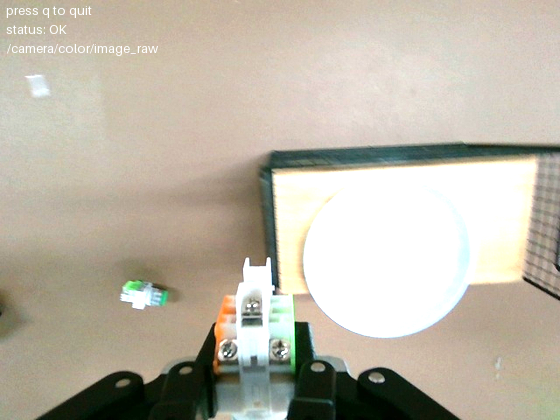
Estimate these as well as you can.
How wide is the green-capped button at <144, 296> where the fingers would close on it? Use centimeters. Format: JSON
{"value_cm": 4}
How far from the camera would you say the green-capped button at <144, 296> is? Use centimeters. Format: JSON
{"value_cm": 53}
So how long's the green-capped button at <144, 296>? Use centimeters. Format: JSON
{"value_cm": 7}
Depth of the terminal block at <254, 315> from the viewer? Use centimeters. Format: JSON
{"value_cm": 12}
